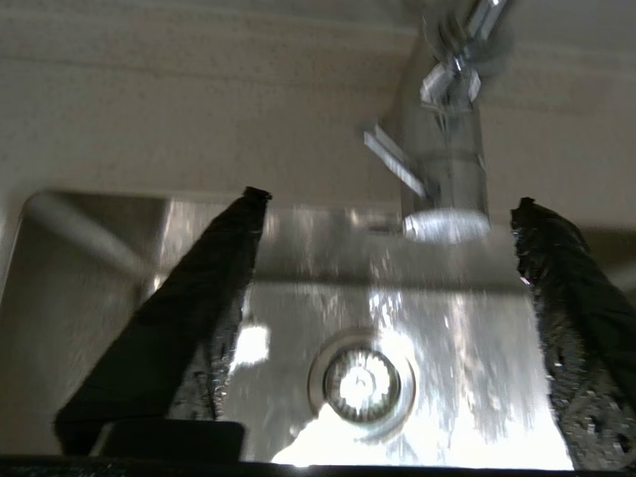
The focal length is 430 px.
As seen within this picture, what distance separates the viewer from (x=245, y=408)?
46.2 centimetres

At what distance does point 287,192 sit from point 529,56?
0.202 metres

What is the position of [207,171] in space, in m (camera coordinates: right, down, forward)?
(-0.078, -0.048, 0.312)

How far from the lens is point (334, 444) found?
45.5 cm

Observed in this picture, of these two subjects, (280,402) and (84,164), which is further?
(280,402)

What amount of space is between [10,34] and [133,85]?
0.078 metres

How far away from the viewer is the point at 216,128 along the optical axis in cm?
32.3

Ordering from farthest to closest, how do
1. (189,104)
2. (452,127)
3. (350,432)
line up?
(350,432)
(189,104)
(452,127)

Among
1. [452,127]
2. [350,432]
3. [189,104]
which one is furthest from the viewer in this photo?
[350,432]

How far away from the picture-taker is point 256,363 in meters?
0.477

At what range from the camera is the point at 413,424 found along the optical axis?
1.514ft

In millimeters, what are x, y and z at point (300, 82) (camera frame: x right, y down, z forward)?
(-13, -120, 336)

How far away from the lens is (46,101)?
311mm

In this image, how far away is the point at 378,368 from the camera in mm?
476

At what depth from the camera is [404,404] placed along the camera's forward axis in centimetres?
46.7

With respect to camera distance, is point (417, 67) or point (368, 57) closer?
point (417, 67)

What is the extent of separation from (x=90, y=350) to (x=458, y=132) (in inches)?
13.09

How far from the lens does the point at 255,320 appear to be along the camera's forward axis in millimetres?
492

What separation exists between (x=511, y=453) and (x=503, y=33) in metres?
0.429

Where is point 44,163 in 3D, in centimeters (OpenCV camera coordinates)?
(-18.3, -5.0, 29.9)

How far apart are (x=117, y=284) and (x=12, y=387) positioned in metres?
0.141

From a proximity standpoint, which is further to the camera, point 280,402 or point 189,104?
point 280,402

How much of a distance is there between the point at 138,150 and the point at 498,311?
41.0 centimetres
